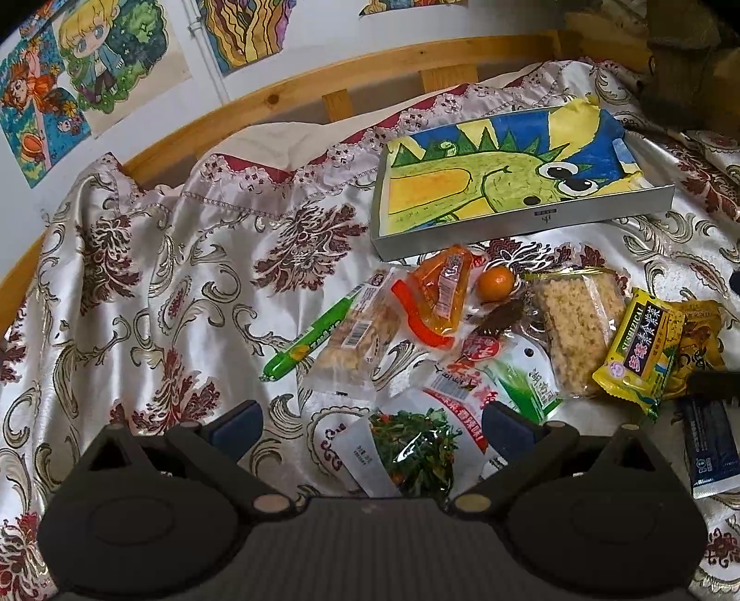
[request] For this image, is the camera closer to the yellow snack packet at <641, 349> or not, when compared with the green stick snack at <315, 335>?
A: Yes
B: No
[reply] A
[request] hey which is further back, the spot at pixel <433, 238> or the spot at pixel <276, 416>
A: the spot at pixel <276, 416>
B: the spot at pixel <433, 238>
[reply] B
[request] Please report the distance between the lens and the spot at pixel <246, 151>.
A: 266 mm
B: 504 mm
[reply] B
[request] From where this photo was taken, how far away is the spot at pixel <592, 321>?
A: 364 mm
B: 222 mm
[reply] B
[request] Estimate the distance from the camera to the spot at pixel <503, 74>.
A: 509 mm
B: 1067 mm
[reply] A
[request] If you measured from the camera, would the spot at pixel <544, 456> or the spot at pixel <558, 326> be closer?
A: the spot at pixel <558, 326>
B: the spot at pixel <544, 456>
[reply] B
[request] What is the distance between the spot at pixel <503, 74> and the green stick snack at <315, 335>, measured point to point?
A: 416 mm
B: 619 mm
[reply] B
